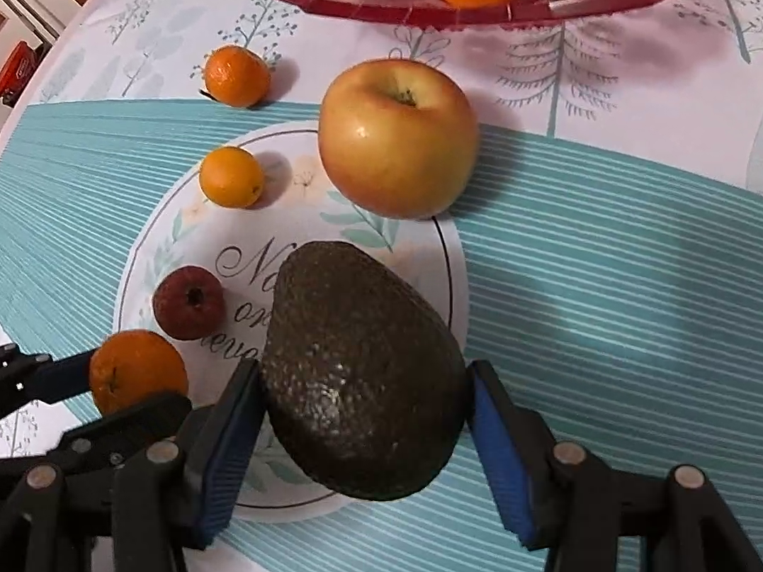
Which arrow key, right or left, moves a cursor on this image from the small orange at pixel (234,75) toward the apple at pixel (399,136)?
(A) left
(B) right
Answer: (B) right
Would the small orange at pixel (234,75) have to move rightward in the picture to reach its centre?
(A) no
(B) yes
Answer: (B) yes
Would a stick that only spans the distance from the camera to the dark avocado be long enough to touch the apple from the camera?
(A) no
(B) yes
Answer: (A) no
Treating the picture as a map oriented with north at the top, which is further south: the small orange at pixel (234,75) or the dark avocado?
(A) the dark avocado
(B) the small orange
Answer: (A) the dark avocado
